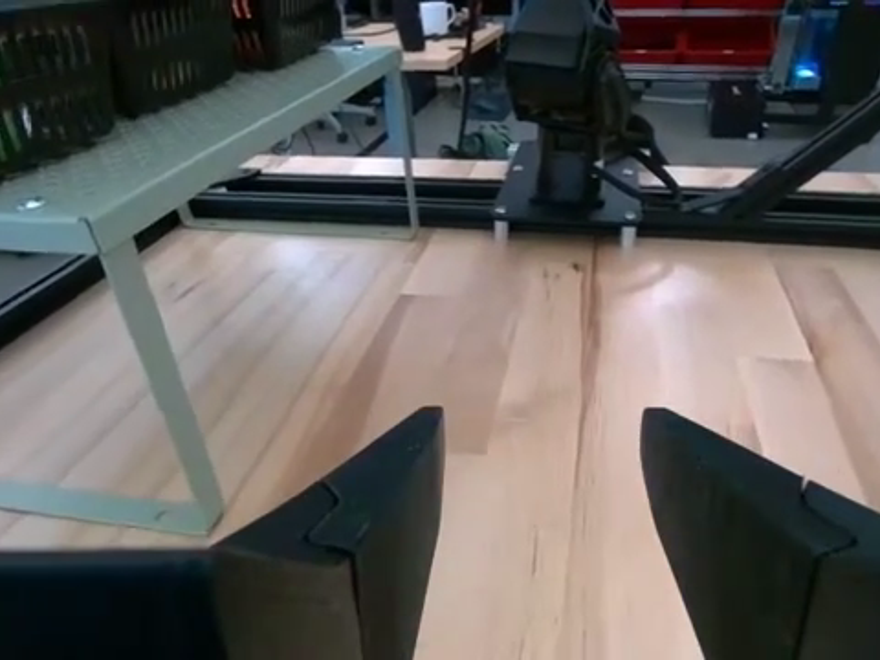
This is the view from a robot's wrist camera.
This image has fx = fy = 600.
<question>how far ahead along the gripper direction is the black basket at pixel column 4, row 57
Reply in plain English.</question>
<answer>12.7 centimetres.</answer>
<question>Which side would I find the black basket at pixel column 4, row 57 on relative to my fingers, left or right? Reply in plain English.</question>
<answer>That's left.</answer>
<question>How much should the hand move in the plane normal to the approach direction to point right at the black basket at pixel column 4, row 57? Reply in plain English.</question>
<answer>It's 18.0 centimetres left and 7.6 centimetres up in the gripper's frame.</answer>
